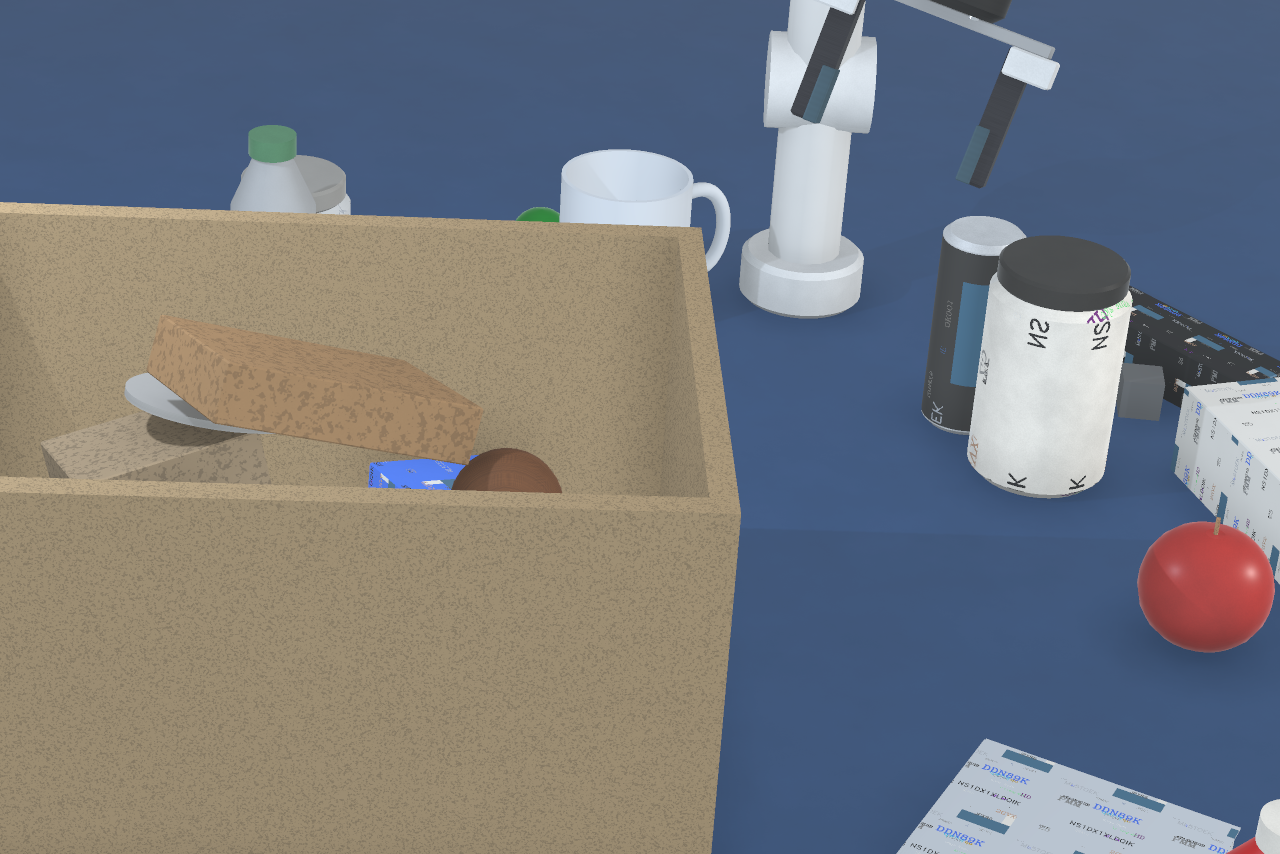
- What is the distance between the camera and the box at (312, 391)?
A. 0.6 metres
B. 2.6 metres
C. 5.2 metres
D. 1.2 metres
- D. 1.2 metres
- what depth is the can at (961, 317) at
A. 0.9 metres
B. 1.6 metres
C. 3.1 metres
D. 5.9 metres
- B. 1.6 metres
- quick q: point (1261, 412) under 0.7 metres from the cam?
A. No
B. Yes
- A. No
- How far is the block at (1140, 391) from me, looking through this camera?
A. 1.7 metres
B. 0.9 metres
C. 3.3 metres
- A. 1.7 metres
